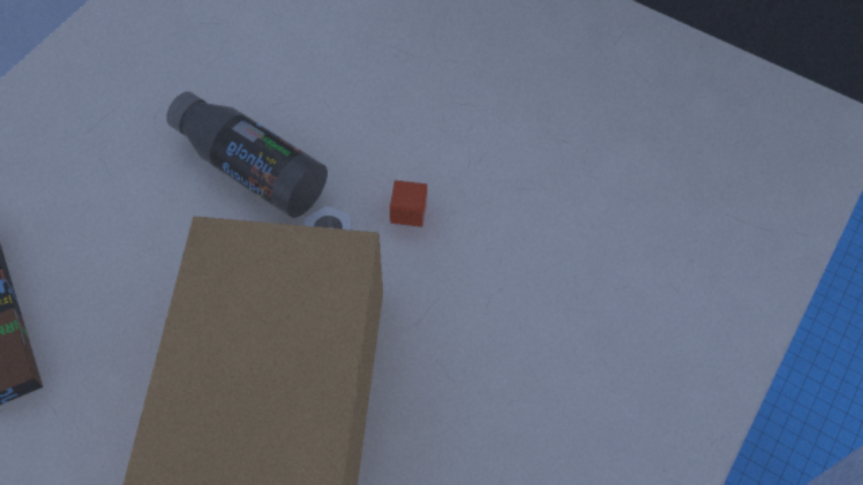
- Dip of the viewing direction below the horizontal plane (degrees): 60
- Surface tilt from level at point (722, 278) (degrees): 0
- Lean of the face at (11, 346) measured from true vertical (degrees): 90
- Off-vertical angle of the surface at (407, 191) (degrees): 90
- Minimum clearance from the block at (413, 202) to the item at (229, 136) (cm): 5
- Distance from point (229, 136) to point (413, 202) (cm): 14
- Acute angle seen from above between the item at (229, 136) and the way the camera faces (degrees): 56
